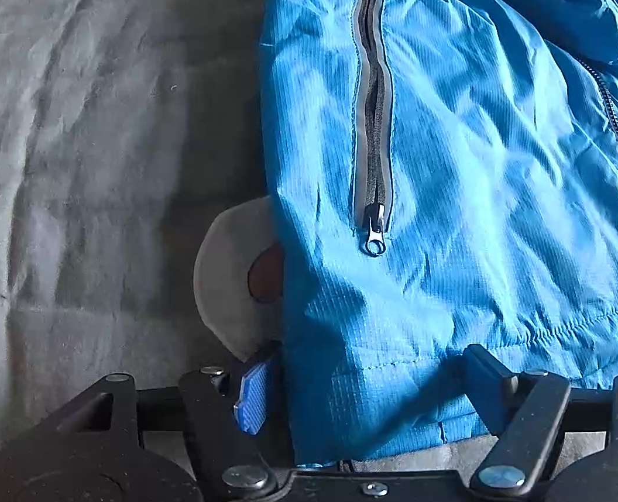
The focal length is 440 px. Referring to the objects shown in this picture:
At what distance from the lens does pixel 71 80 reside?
0.181 m

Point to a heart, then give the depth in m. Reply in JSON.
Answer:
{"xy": [237, 279], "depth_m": 0.162}

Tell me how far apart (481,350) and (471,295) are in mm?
32

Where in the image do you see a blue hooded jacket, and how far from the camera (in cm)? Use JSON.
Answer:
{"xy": [479, 141], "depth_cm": 20.5}

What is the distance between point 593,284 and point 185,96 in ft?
0.738

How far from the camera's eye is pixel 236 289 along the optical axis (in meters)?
0.161

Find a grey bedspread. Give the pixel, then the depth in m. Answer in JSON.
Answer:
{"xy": [58, 106], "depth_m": 0.174}

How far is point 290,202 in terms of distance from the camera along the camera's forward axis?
0.144 m

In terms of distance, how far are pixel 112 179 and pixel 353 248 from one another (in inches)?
4.05

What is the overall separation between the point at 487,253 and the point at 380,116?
2.92 inches

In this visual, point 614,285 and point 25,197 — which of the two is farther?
point 614,285

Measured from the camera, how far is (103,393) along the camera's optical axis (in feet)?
0.292

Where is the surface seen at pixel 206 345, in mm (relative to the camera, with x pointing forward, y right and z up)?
(150, -37, -33)

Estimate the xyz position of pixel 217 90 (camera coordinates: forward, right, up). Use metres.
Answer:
(0.197, -0.046, 0.076)

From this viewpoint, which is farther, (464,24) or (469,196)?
(464,24)

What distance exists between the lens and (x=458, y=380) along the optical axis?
140mm

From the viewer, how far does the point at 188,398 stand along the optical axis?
8.8 centimetres

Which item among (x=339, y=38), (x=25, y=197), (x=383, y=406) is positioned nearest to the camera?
(x=383, y=406)

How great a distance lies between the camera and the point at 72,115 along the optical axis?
0.570 feet

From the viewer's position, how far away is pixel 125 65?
0.628ft
